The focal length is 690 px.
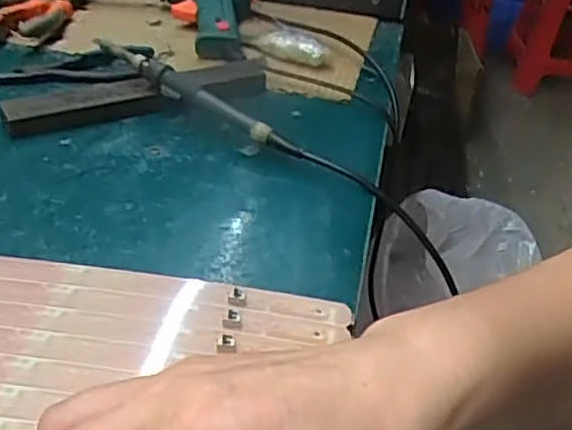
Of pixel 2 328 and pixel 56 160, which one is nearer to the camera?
pixel 2 328

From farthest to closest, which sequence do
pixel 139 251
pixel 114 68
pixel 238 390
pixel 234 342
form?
pixel 114 68, pixel 139 251, pixel 234 342, pixel 238 390

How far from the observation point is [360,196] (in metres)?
0.472

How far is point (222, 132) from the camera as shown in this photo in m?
0.505

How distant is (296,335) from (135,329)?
0.260ft

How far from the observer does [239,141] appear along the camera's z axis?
19.83 inches

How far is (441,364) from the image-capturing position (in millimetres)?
232

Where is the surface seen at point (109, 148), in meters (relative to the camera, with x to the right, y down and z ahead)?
(-0.127, -0.048, 0.500)

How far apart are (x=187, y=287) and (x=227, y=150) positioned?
16.1cm

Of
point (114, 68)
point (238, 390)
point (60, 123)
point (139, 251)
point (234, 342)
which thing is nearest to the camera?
point (238, 390)

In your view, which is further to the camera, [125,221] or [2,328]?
[125,221]

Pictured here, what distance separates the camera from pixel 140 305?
351mm

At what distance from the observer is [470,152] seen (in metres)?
2.229

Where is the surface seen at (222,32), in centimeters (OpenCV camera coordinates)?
(-5.8, -16.7, 63.9)

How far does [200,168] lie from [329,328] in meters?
0.181

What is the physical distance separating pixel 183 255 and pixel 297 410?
0.690 ft

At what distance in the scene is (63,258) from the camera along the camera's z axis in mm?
389

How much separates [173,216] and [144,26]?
34.0cm

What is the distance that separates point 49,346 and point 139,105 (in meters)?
0.265

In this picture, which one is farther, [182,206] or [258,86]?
[258,86]

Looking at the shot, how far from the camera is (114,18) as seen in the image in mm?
711

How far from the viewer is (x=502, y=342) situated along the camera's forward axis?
0.815ft

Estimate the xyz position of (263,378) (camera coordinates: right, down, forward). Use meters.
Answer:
(-0.007, 0.050, 0.212)
